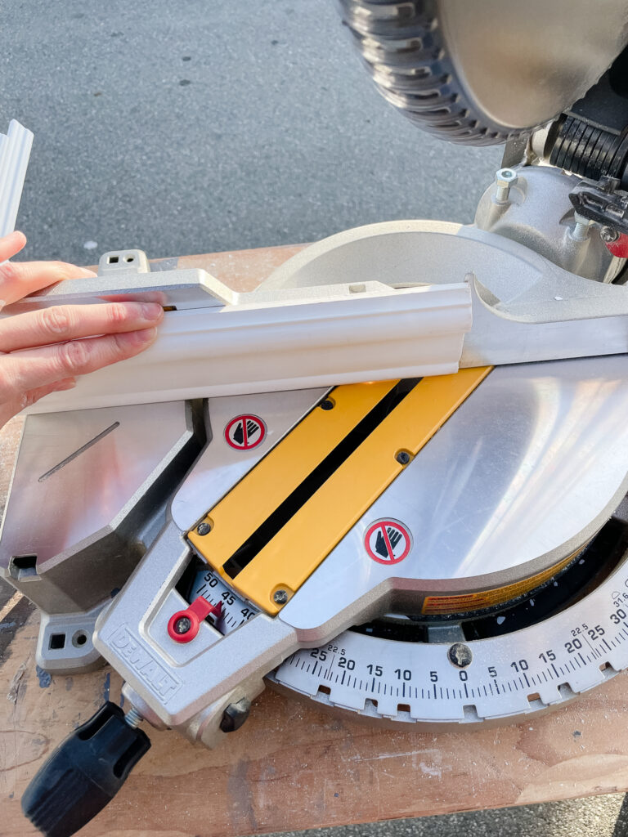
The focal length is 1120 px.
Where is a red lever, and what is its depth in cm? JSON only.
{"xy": [192, 619], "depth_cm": 66.4}
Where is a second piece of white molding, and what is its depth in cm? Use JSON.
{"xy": [285, 346], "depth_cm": 69.2}
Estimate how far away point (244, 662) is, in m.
0.65
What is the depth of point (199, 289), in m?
0.68
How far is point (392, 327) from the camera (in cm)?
68.4
